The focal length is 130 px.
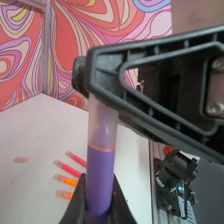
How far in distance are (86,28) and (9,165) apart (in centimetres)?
65.2

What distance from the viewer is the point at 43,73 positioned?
29.95 inches

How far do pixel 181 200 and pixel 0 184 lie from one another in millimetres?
566

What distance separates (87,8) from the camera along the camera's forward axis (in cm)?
59.2

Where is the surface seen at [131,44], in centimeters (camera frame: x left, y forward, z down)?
(-0.8, 5.4, -2.7)

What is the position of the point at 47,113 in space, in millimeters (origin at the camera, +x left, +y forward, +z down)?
(341, 621, 6)

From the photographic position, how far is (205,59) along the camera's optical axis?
0.241 ft

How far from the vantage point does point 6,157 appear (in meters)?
0.375

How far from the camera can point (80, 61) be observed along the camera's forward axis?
0.200 feet

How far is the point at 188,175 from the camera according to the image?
403 millimetres

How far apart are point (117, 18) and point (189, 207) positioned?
749 mm

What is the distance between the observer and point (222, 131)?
0.244 feet

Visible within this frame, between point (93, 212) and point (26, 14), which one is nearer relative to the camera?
point (93, 212)

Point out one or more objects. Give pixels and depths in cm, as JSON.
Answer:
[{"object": "loose cap", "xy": [20, 160], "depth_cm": 38.1}]

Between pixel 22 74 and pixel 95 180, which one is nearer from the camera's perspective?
pixel 95 180

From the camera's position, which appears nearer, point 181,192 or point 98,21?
point 181,192

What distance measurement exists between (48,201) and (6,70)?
0.569m

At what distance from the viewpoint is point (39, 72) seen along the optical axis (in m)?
0.738
